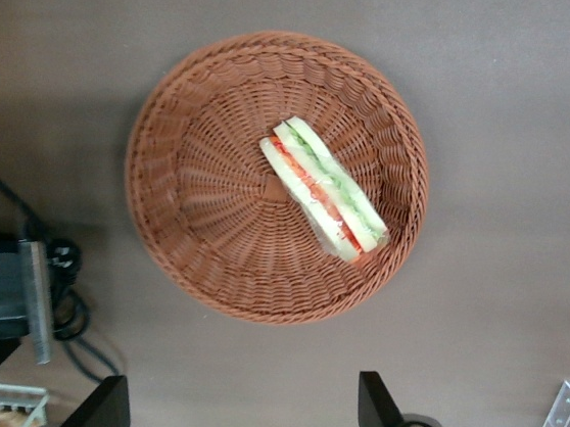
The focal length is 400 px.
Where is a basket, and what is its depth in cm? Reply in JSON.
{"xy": [192, 197], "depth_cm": 43.1}
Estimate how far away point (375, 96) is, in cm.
34.6
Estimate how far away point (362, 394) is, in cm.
14.4
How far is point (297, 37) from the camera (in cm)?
32.4
